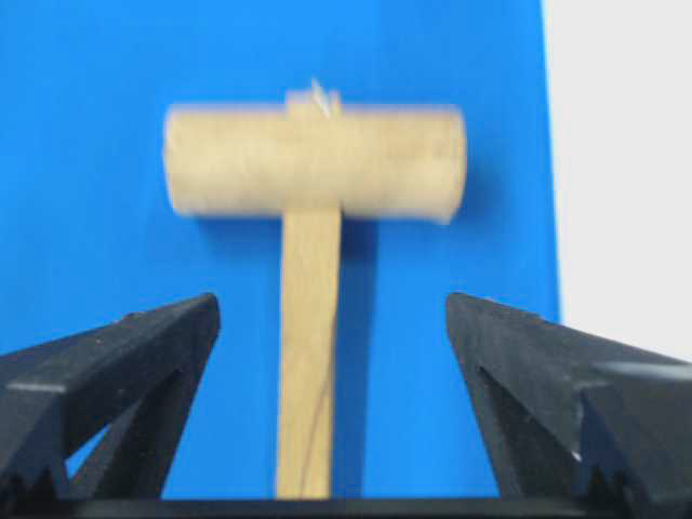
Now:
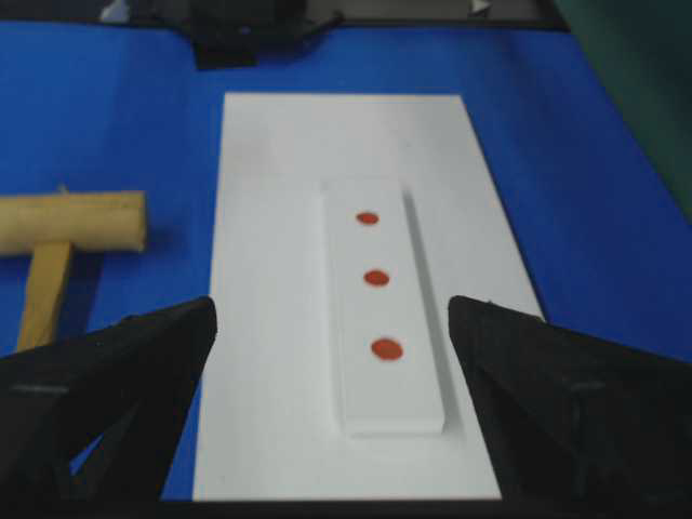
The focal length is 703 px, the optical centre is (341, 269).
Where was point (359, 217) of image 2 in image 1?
out of view
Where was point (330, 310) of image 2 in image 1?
out of view
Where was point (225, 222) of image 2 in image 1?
[573, 161]
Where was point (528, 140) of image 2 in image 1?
out of view
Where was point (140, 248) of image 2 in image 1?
[446, 216]
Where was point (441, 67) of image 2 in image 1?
out of view
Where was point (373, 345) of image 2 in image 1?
out of view
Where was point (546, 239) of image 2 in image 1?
out of view
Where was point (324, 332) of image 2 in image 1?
out of view
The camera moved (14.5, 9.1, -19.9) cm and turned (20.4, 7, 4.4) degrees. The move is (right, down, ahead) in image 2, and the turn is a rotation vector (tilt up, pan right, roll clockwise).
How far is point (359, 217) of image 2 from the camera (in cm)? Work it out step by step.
In image 1: out of view, so can't triangulate
Estimated depth: about 49.7 cm
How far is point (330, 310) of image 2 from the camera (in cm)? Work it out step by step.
In image 1: out of view, so can't triangulate
Estimated depth: about 45.0 cm
